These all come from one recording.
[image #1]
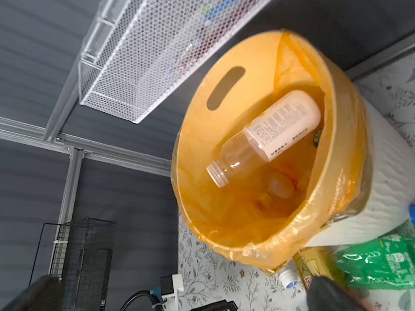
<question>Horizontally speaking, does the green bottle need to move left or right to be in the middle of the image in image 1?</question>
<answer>Left.</answer>
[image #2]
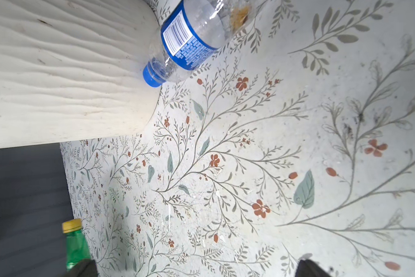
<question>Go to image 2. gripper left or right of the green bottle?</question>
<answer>Right.</answer>
